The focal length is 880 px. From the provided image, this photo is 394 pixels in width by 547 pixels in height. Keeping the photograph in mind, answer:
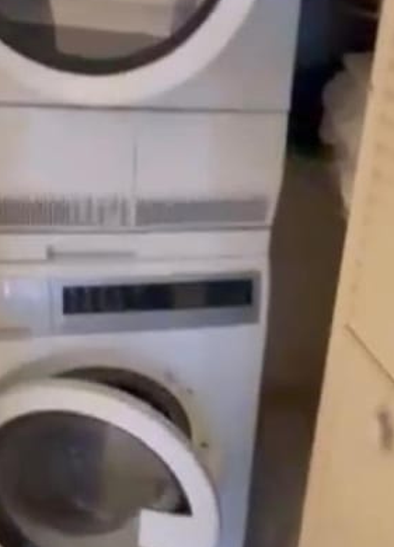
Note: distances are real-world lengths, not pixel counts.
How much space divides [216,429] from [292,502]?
1.78 ft

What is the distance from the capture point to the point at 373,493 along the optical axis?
2.91 feet

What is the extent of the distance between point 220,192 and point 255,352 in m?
0.25

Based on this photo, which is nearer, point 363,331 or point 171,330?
point 363,331

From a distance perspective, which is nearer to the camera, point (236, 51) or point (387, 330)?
point (387, 330)

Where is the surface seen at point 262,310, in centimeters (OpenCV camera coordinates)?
(9, 5, 125)

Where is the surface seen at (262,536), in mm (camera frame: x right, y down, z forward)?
(128, 504, 1702)

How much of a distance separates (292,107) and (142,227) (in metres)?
0.36

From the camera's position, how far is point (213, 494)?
1259mm

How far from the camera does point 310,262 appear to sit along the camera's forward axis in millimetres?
1884

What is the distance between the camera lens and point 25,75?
1.02 m

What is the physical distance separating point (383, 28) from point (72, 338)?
2.01 feet

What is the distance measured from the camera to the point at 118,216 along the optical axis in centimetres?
116

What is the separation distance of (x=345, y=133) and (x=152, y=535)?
2.07 feet

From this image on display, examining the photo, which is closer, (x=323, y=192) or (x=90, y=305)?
(x=90, y=305)

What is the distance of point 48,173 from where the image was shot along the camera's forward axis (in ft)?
3.64

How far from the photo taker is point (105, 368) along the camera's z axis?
1.25 metres

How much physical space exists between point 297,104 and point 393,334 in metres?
0.63

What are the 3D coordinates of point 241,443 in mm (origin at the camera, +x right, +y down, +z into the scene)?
(69, 258, 1344)

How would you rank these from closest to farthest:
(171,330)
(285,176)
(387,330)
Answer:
(387,330), (171,330), (285,176)

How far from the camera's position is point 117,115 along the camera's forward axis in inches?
42.9

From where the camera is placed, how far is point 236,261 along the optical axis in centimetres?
122

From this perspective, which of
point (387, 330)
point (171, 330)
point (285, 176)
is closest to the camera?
point (387, 330)
